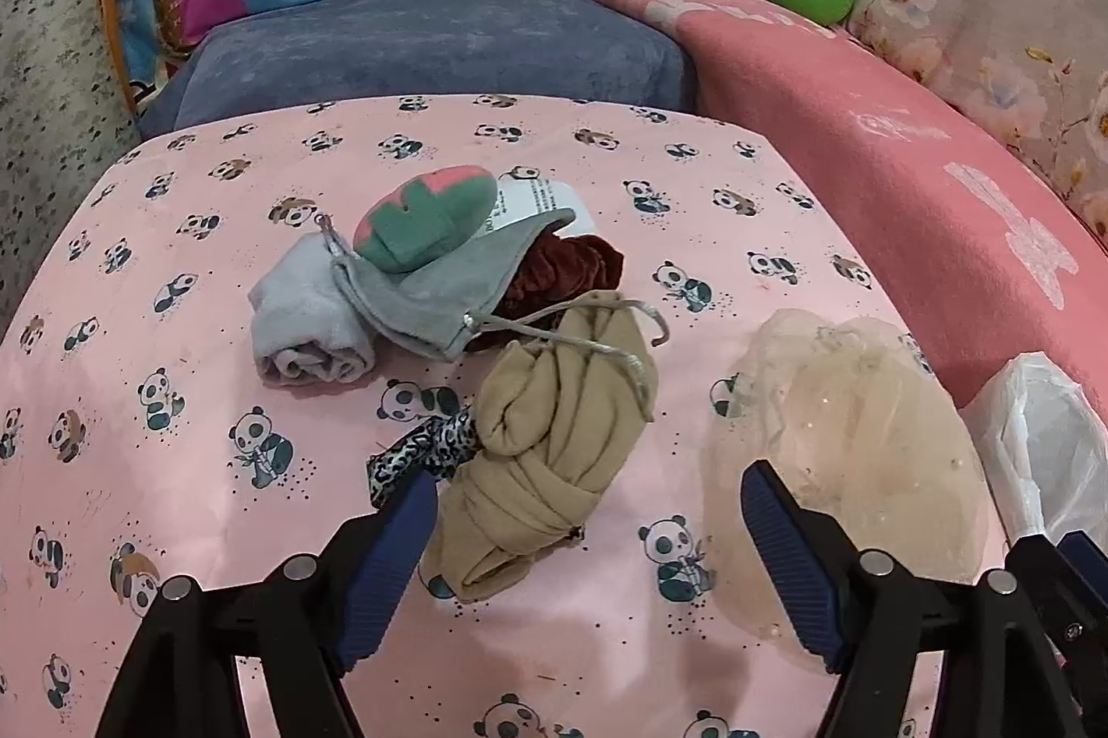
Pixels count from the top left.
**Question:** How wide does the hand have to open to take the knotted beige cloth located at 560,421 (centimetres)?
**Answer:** ~4 centimetres

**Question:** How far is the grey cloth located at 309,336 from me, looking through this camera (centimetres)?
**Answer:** ~16 centimetres

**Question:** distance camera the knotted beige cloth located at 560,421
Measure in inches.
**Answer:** ~6 inches

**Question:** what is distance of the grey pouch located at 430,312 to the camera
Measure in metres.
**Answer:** ~0.17 metres

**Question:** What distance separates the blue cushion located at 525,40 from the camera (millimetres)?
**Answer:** ~536 millimetres

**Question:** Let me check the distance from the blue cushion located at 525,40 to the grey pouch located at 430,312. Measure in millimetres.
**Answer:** ~529 millimetres

